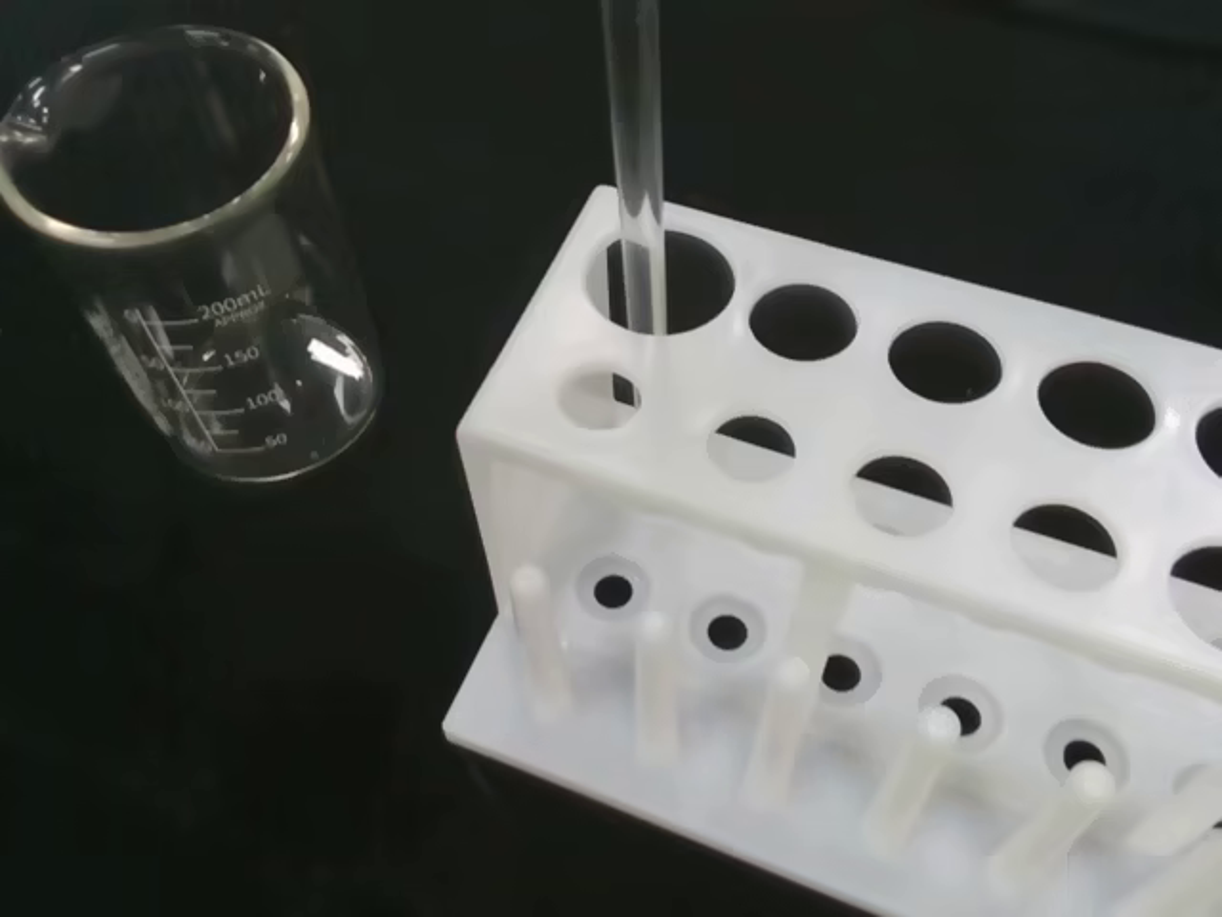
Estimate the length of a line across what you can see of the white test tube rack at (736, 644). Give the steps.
Physical size ≈ 13.2 cm
Edge pixels: (786, 876), (944, 277)
Apparent size = √((944 − 786)² + (876 − 277)²) = 619 px
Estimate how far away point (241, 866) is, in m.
0.26
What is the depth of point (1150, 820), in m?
0.25
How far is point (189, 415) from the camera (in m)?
0.29
